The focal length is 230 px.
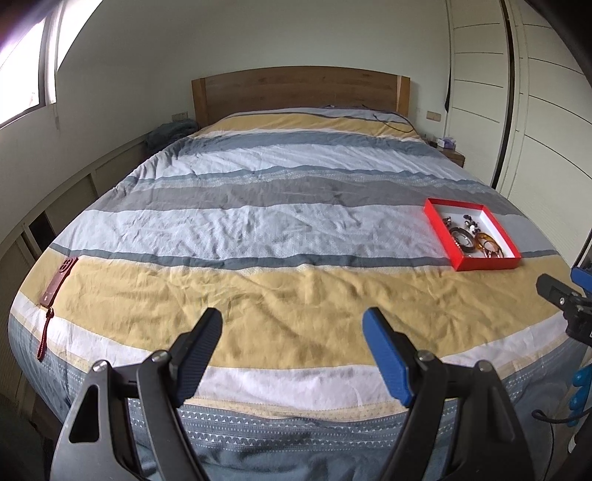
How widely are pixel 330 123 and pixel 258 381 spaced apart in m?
1.50

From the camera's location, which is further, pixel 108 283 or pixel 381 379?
pixel 108 283

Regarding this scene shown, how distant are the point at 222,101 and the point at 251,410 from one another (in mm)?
2039

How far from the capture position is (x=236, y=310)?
0.30m

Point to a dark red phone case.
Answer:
(59, 281)

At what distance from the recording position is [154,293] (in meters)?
0.32

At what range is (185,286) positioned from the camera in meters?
0.34

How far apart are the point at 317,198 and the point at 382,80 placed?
1.70 metres

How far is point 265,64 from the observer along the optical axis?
1.39 meters

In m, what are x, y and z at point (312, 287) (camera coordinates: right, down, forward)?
(0.028, 0.056, 0.331)

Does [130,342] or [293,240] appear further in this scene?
[293,240]

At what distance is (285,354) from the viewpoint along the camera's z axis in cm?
25.0

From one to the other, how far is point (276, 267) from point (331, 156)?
2.040ft

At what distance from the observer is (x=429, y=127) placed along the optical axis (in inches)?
65.87

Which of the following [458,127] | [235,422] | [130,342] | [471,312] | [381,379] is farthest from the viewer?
[458,127]

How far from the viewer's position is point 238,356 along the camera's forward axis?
0.825 feet

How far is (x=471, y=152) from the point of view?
136.3 centimetres

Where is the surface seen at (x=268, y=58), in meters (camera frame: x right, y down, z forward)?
(-0.200, -1.542, 1.347)
